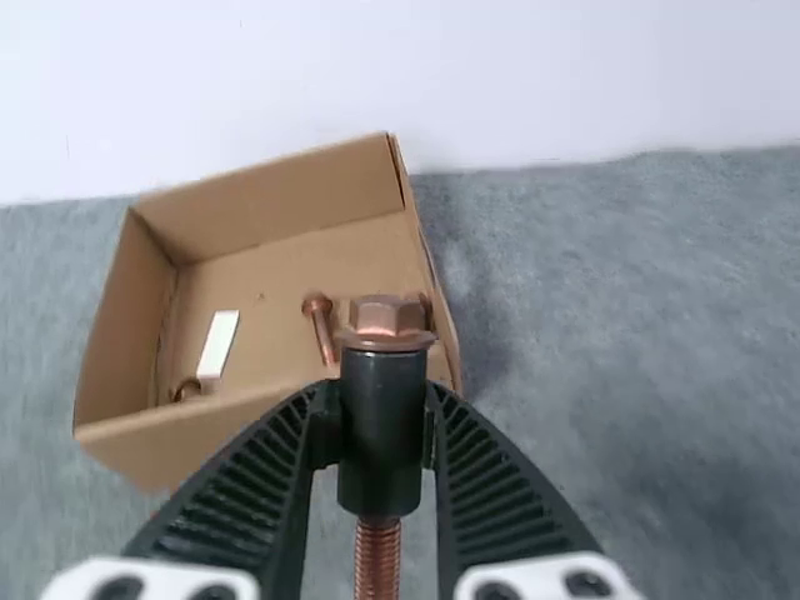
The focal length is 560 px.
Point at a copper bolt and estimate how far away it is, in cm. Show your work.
Location: (376, 536)
Endpoints: (355, 558), (398, 559)
Apparent size = sqrt((398 - 355)**2 + (559 - 558)**2) = 43 px
Real size ~ 1.0 cm
Depth = focal length * real size / apparent size = 560 * 1.0 / 43 = 13.0 cm
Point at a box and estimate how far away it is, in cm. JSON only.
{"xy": [323, 219], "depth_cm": 42.8}
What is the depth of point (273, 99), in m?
0.433
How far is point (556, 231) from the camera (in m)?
0.395
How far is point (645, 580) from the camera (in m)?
0.250
